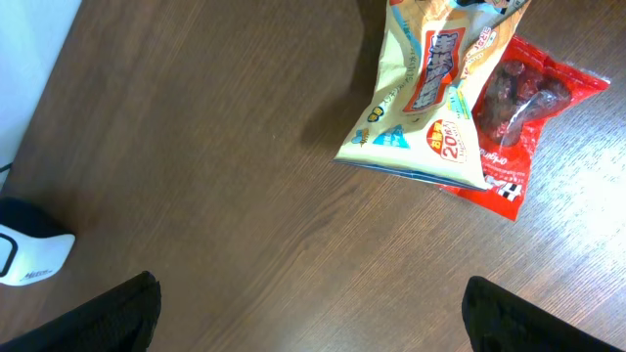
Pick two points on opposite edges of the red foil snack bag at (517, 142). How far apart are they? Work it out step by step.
Actual size: about 14.4 cm
Endpoints: (485, 207), (558, 63)
Size in pixels = sqrt((558 - 485)^2 + (207 - 63)^2) = 161 px
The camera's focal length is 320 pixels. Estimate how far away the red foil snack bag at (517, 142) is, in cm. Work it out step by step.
Distance from the camera = focal length * actual size / size in pixels = 320 * 14.4 / 161 = 28.6 cm
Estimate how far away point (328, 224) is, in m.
0.39
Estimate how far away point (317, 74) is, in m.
0.36
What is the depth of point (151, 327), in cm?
9.2
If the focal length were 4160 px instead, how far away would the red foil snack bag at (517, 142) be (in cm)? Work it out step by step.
Distance from the camera = focal length * actual size / size in pixels = 4160 * 14.4 / 161 = 372.1 cm
